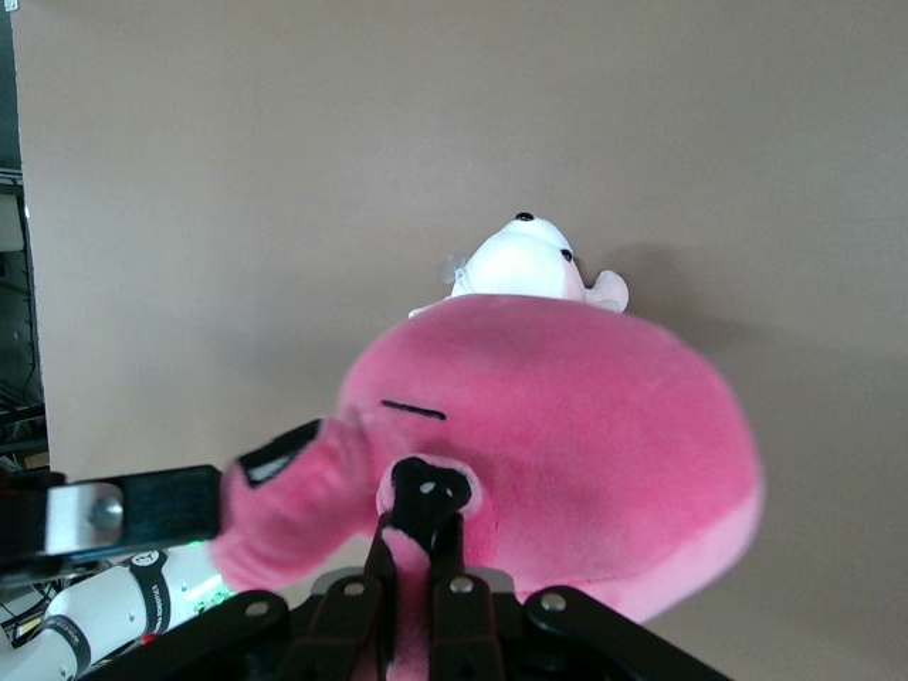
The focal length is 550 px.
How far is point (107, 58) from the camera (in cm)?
93.4
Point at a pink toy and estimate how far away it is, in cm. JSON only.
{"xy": [600, 443], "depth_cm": 18.6}
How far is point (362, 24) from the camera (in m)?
0.638
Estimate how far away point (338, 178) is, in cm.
68.9
